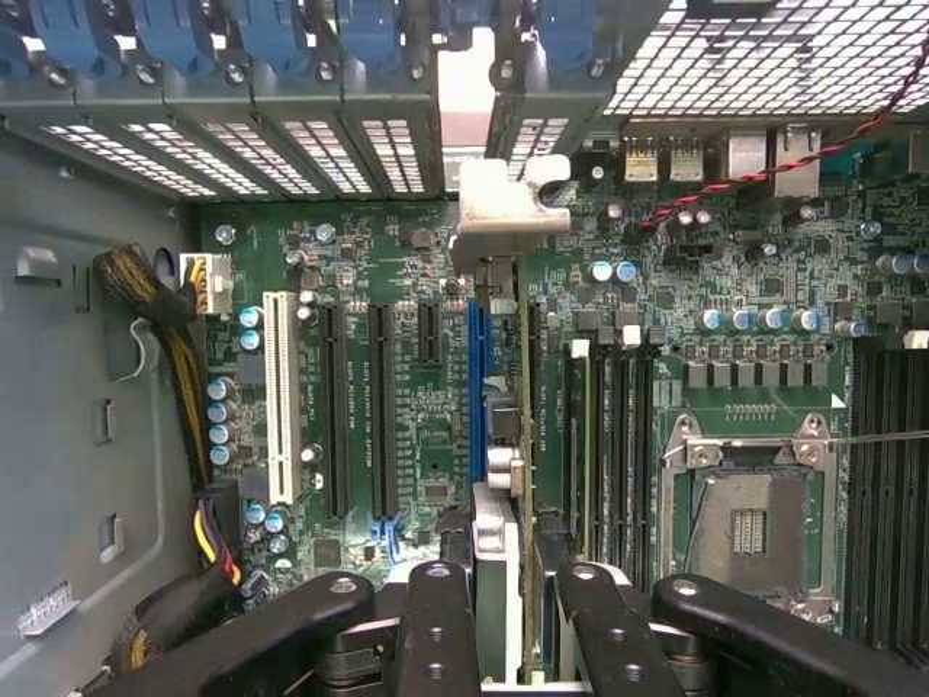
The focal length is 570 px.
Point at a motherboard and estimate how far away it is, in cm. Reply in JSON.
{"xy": [691, 340], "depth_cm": 24.1}
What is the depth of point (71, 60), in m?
0.118
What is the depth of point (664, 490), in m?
0.243
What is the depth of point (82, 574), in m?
0.172
